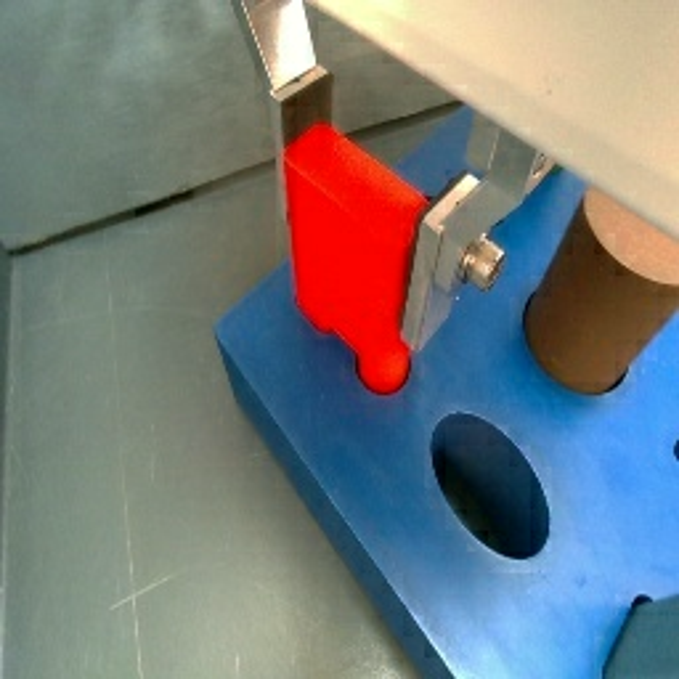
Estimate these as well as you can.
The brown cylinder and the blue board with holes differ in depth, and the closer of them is the brown cylinder.
